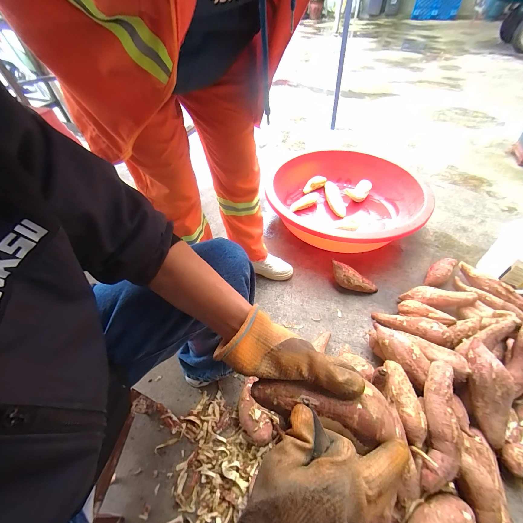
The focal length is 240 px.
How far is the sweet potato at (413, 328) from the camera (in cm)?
73.5
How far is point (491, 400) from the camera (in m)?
0.55
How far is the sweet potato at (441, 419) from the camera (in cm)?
51.2
